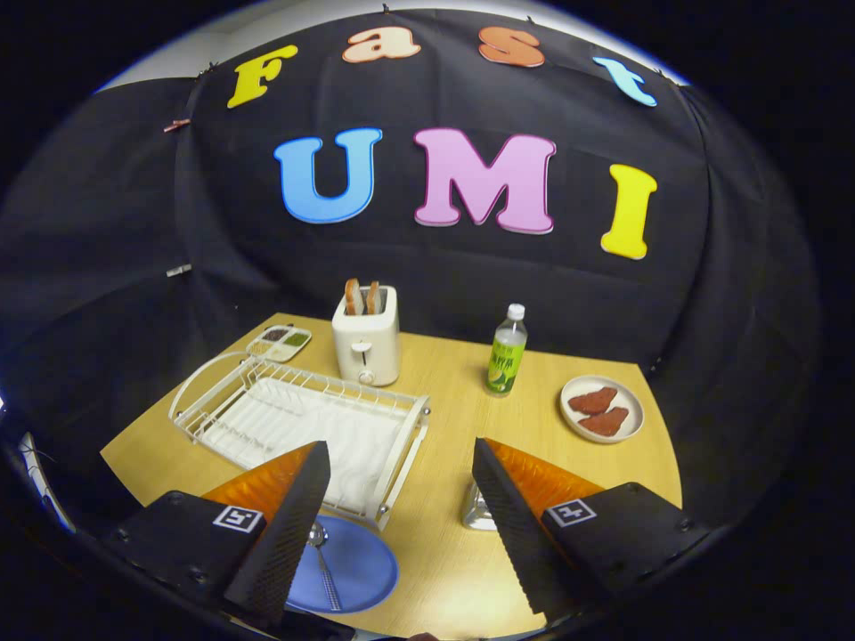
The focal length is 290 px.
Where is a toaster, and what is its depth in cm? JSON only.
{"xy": [365, 335], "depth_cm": 51.8}
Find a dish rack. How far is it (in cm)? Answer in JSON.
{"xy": [274, 408], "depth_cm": 50.5}
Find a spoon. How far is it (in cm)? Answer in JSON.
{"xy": [318, 539], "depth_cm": 26.0}
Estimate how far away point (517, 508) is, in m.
0.08
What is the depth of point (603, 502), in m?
0.06
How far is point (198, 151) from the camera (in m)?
0.64
